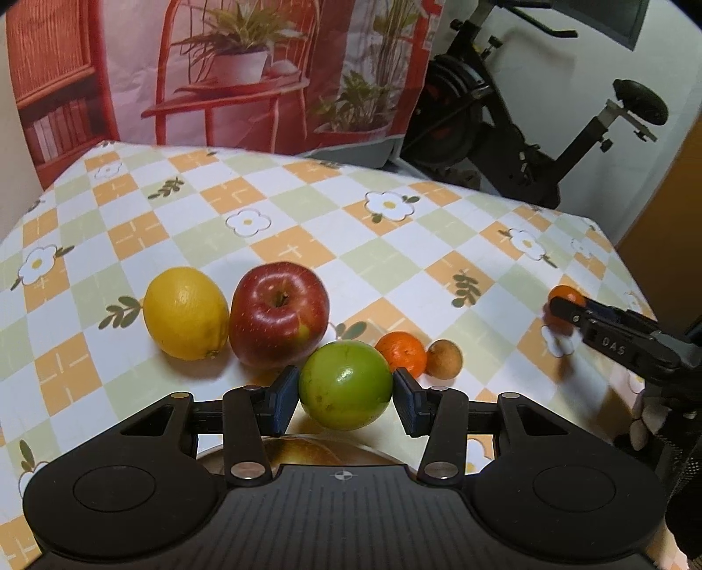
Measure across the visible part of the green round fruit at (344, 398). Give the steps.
Real size ≈ 4.1 cm
Endpoints: (343, 431), (347, 340)
Apparent size = √((347 − 343)² + (431 − 340)²) = 91 px
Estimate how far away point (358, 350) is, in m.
0.144
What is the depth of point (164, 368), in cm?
19.9
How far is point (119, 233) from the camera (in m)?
0.269
